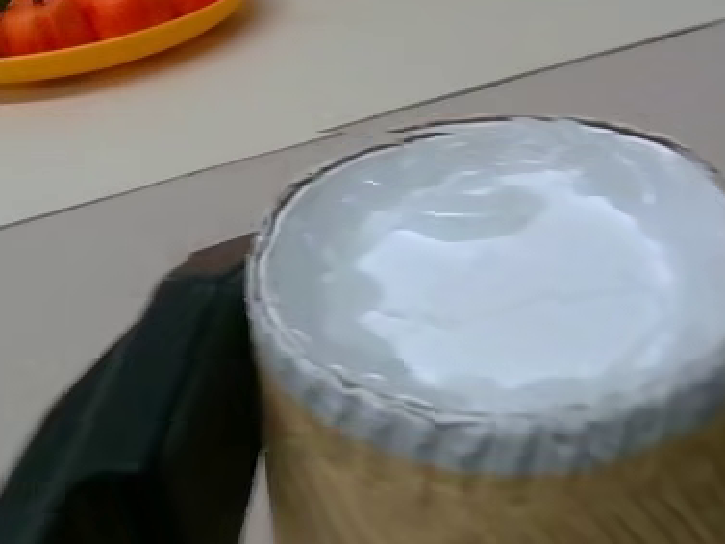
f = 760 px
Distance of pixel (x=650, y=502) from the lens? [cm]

About 6.5 centimetres

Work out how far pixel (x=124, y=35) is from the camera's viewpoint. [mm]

About 381 millimetres

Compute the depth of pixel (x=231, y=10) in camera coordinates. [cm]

About 41.1 centimetres

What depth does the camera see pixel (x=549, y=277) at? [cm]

About 7.7 centimetres

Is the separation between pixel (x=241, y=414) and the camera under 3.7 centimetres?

No

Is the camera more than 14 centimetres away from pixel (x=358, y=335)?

No

